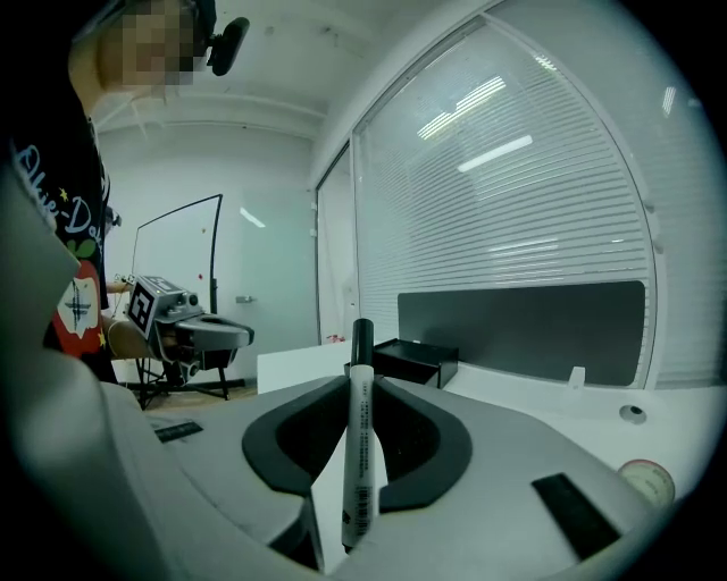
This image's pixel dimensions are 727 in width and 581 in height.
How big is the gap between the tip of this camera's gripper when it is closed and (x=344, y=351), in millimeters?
686

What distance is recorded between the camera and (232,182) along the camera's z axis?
146.5 centimetres

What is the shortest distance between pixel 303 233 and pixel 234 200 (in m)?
0.88

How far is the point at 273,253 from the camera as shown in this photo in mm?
1663

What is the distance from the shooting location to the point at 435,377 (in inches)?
14.44

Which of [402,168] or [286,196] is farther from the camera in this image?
[286,196]

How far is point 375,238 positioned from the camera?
932 mm

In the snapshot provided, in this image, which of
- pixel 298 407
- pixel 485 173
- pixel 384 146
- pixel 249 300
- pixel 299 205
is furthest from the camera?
pixel 299 205

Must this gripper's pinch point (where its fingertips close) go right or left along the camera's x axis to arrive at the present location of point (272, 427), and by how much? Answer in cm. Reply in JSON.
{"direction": "left", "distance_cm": 2.7}

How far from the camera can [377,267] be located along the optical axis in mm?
922

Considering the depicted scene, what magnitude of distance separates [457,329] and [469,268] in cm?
20.7

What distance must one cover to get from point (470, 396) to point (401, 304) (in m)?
0.44

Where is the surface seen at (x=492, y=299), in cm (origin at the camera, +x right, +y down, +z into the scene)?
(35.9, 2.6, 41.7)

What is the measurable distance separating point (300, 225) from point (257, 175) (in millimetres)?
837

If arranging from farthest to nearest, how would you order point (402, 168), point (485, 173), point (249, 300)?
point (249, 300)
point (402, 168)
point (485, 173)

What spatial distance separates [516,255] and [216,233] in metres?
1.44

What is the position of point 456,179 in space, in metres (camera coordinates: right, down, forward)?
(0.335, -0.404, 0.521)

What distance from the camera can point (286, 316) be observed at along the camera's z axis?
1.71m

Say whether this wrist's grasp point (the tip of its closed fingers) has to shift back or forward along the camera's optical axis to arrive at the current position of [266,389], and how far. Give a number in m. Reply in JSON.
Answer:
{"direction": "forward", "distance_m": 0.291}

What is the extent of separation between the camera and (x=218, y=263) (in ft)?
4.70

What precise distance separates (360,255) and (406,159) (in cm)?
59.4

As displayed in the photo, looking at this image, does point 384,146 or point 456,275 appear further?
point 384,146

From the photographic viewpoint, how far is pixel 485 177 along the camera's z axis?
0.43 m

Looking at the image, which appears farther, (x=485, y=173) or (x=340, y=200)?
(x=340, y=200)

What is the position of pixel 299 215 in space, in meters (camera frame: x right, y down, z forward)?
(-0.735, -0.845, 1.772)

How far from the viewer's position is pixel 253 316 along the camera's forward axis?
5.166 ft

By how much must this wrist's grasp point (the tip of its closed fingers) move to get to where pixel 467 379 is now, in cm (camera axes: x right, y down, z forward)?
(29.8, 20.1, 30.4)
